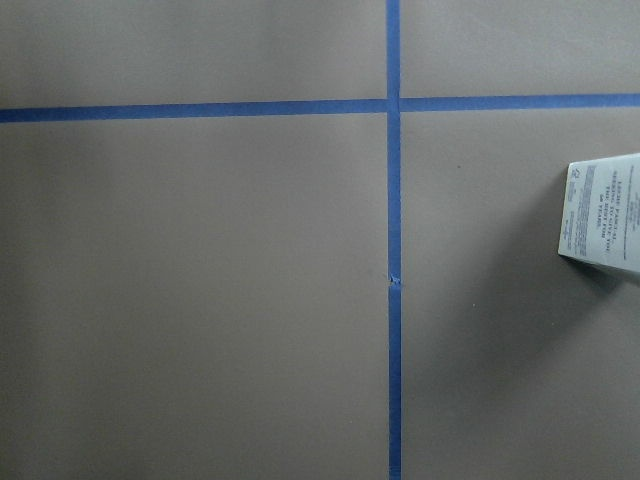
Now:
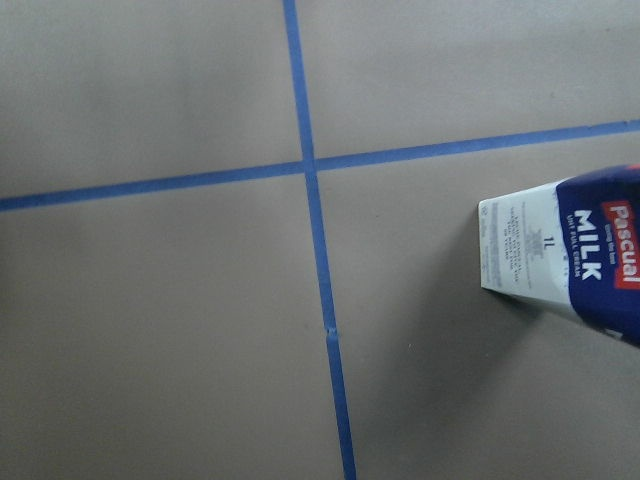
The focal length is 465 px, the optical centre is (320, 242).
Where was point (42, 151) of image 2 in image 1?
[117, 61]
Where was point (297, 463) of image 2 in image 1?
[344, 406]
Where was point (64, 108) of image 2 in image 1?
[143, 16]
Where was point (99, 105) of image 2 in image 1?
[179, 17]
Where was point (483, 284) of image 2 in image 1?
[561, 251]
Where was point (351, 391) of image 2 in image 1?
[407, 343]
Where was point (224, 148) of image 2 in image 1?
[306, 77]
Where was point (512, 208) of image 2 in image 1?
[615, 172]
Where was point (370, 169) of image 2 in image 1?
[458, 115]
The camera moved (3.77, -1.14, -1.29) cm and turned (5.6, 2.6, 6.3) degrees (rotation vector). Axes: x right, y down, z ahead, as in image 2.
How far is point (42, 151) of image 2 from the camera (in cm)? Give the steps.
Same point in image 1: (117, 61)
Lens distortion: small
Corrected for the turn = (117, 61) rotated by (-5.6, -2.6, -6.3) degrees = (82, 132)
Disparity in x = 82 - 42 = 40 px
Pixels from centre = 82 - 320 = -238 px
Depth = (focal length × move right - pixels from centre × move ahead) / disparity = (465 × 3.77 - (-238) × (-1.29)) / 40 = (1753.05 - 307.02) / 40 = 1446.03 / 40 = 36.2 cm
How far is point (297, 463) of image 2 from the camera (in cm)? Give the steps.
Same point in image 1: (344, 406)
Lens distortion: small
Corrected for the turn = (344, 406) rotated by (-5.6, -2.6, -6.3) degrees = (345, 456)
Disparity in x = 345 - 297 = 48 px
Pixels from centre = 345 - 320 = 25 px
Depth = (focal length × move right - pixels from centre × move ahead) / disparity = (465 × 3.77 - 25 × (-1.29)) / 48 = (1753.05 - (-32.25)) / 48 = 1785.3 / 48 = 37.2 cm
